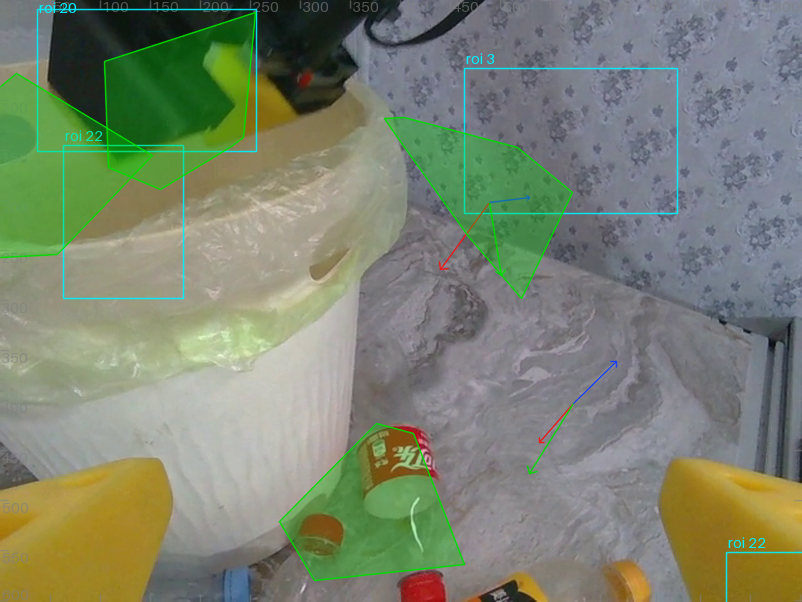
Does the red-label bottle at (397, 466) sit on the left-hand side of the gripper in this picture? Yep.
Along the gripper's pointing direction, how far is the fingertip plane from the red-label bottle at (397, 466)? I'd say 21.1 centimetres.
